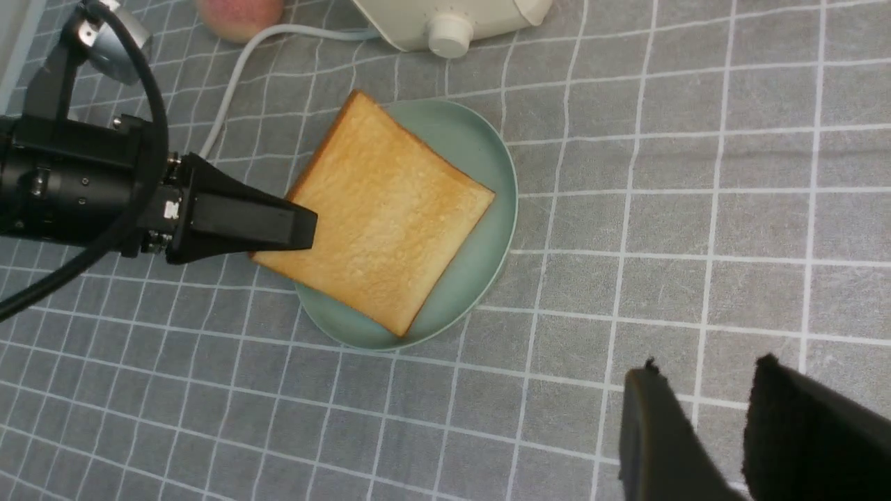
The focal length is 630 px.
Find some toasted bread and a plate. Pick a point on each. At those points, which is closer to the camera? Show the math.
Toasted bread: at (400, 206), depth ≈ 40.9 cm
Plate: at (447, 124), depth ≈ 46.8 cm
Depths: 40.9 < 46.8
Closer: toasted bread
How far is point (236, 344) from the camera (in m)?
0.510
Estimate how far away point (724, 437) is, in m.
0.328
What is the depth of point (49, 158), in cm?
28.3
